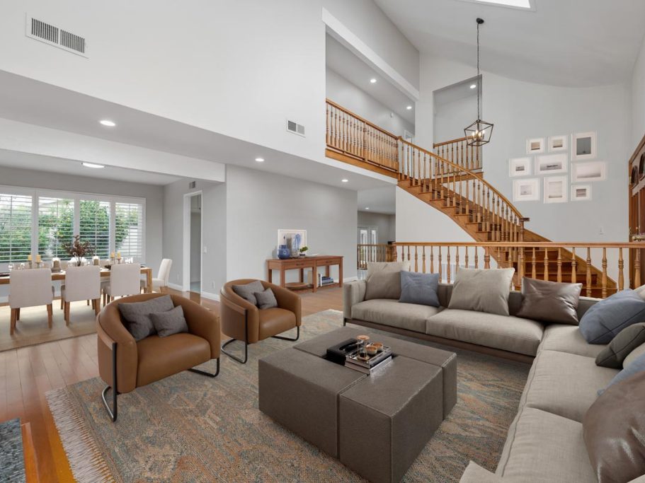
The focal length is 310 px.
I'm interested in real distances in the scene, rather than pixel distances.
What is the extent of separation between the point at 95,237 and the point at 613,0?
30.7ft

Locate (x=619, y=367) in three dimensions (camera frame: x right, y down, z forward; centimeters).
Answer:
(171, 73, 185)

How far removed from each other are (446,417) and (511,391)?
2.43 ft

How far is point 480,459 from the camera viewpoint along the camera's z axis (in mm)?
1727

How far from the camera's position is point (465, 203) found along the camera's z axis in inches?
277

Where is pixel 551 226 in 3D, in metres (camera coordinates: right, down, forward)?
(4.74, -0.31, 6.60)

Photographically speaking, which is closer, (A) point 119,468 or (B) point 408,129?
(A) point 119,468

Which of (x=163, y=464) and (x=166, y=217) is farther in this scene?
(x=166, y=217)

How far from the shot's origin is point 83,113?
3.34 metres

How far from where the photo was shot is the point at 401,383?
1.77 meters

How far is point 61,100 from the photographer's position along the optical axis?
301 cm

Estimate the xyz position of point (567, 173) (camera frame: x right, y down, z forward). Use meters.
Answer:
(4.97, -1.38, 6.48)

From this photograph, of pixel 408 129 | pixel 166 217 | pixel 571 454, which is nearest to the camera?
pixel 571 454

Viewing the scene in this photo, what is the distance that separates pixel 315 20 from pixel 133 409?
19.4 ft

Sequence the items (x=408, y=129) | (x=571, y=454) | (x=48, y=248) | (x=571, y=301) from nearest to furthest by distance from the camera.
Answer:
(x=571, y=454) → (x=571, y=301) → (x=48, y=248) → (x=408, y=129)

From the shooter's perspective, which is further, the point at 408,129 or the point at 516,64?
the point at 408,129

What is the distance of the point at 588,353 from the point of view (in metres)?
2.12

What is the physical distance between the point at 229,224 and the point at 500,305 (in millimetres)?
4358

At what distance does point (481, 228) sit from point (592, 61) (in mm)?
3114

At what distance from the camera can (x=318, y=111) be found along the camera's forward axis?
5343 mm

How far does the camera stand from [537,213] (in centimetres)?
679

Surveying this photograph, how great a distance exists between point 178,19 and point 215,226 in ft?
10.8

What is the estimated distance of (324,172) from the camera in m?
6.33
